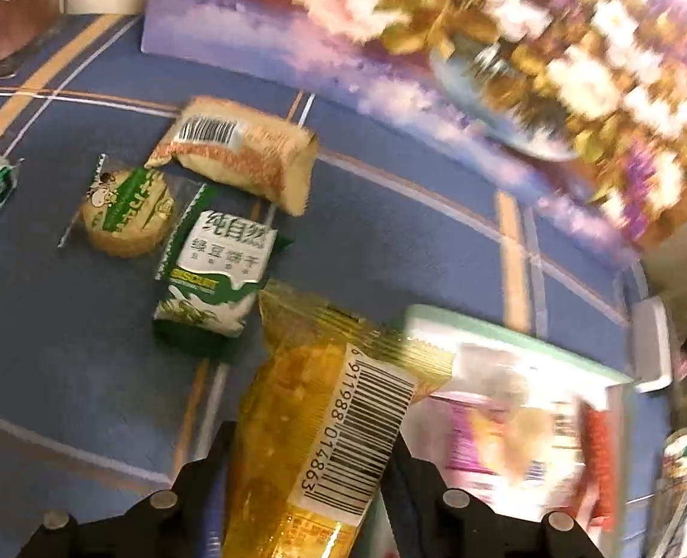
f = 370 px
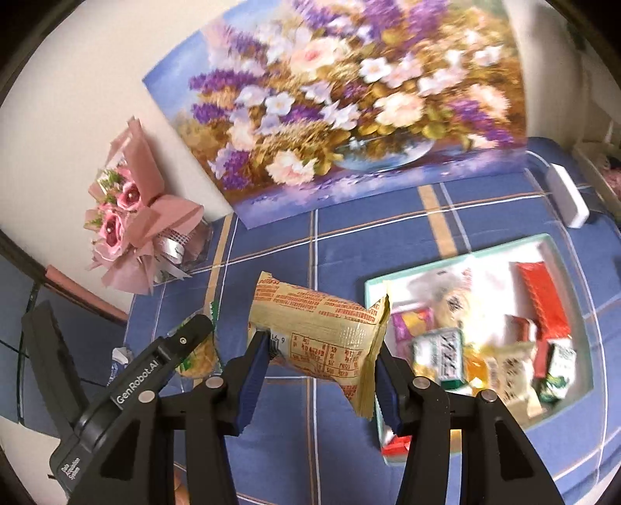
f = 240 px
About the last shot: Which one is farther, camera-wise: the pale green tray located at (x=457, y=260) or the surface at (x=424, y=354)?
The pale green tray located at (x=457, y=260) is further.

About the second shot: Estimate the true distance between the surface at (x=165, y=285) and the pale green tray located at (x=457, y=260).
~64.4 cm

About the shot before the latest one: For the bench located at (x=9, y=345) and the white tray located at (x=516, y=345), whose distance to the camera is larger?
That would be the white tray.

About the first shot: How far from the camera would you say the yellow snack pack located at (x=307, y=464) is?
About 8.8 cm from the camera.

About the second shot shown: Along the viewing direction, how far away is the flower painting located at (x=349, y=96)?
That's 26.7 cm.

